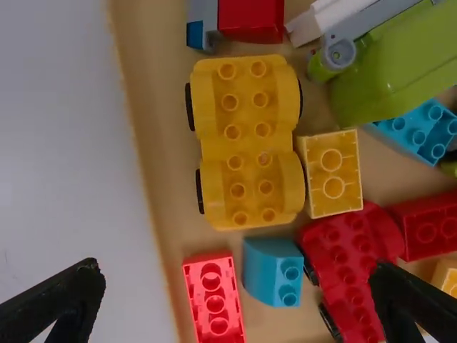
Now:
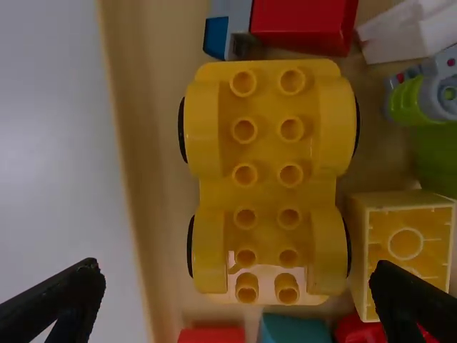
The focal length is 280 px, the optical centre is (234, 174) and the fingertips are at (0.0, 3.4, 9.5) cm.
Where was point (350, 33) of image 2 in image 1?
[281, 28]
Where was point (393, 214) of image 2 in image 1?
[320, 139]
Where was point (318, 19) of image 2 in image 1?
[261, 18]
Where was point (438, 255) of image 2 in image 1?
[352, 166]
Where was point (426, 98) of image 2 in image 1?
[325, 59]
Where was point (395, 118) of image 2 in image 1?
[315, 78]
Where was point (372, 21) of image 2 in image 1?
[294, 19]
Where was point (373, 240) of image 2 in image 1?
[311, 160]
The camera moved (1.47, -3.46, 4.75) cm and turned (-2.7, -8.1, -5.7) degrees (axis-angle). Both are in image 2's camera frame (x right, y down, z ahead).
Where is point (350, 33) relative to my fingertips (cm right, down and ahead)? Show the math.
In image 1: (281, 28)
Lens distortion: small, but the point shifts too little to triangulate reliably
Depth: about 10.0 cm
Right of the camera = (x - centre x) * depth / focal length = (350 - 234) * 10.0 / 280 = 4.1 cm
Down from the camera = (y - centre y) * depth / focal length = (33 - 174) * 10.0 / 280 = -5.0 cm
Offset = (right, down, depth) - fingertips = (4.1, -5.0, 10.0) - (0.0, 3.4, 9.5) = (4.1, -8.4, 0.5) cm
Is that point where the fingertips would close? no
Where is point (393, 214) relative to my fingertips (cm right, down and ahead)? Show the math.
In image 1: (320, 139)
Lens distortion: small
Without the rotation = (320, 139) rotated by (2.7, 8.1, 5.7) degrees = (370, 134)
Parallax in y = 134 - 214 = -80 px
Pixels from centre = 134 - 174 = -40 px
Depth = (focal length * move down - pixels from centre * move ahead) / parallax = (280 * (-3.46) - (-40) * 4.75) / (-80) = (-968.8 - (-190)) / (-80) = -778.8 / (-80) = 9.7 cm
Right of the camera = (x - centre x) * depth / focal length = (393 - 234) * 9.7 / 280 = 5.5 cm
Down from the camera = (y - centre y) * depth / focal length = (214 - 174) * 9.7 / 280 = 1.4 cm
Offset = (right, down, depth) - fingertips = (5.5, 1.4, 9.7) - (0.0, 3.4, 9.5) = (5.5, -2.0, 0.2) cm
Is that point where the fingertips would close? no
